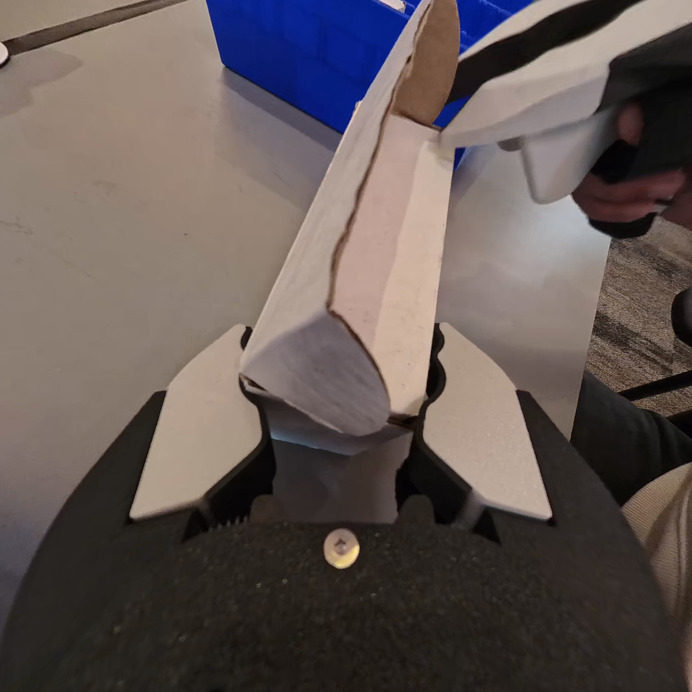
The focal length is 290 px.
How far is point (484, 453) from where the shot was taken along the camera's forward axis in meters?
0.07

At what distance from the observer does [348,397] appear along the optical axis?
0.08m

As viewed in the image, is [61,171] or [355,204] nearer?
[355,204]

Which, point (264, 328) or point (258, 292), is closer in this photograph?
point (264, 328)

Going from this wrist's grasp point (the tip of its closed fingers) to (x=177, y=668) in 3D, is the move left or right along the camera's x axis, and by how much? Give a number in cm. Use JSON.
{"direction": "left", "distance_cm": 2.1}

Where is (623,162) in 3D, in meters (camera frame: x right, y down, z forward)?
(0.123, -0.081, 0.128)

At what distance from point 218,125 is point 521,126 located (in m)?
0.28

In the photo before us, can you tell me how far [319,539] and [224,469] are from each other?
0.03 metres

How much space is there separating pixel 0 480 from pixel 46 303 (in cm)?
10.3

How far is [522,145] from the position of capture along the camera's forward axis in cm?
12.5

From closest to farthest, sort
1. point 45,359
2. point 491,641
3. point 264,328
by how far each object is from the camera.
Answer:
point 491,641, point 264,328, point 45,359

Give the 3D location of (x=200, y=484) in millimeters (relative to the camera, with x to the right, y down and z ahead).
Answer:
(-31, 30, 62)

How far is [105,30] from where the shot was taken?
1.017 ft

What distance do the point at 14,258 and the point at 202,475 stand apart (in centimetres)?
24.2

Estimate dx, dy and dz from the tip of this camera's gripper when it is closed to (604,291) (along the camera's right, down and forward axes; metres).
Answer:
(1.111, -0.224, 1.101)

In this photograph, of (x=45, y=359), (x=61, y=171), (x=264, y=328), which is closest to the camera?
(x=264, y=328)

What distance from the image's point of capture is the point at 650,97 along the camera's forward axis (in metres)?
0.11

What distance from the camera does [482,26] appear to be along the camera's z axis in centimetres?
32.1

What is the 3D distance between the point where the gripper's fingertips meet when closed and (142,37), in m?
0.43

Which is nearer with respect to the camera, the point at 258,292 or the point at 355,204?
the point at 355,204

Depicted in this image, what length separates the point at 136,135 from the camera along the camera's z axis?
25.5cm

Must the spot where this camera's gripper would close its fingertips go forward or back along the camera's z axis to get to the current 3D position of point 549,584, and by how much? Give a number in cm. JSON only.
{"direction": "back", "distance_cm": 9.5}

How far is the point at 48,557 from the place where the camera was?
5.1 centimetres

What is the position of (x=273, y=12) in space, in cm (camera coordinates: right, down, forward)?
(-6.2, -28.4, 24.7)

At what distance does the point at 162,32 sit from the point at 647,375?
161.9cm

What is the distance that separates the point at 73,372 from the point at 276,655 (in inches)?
7.89

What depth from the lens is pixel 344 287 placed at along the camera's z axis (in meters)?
0.09
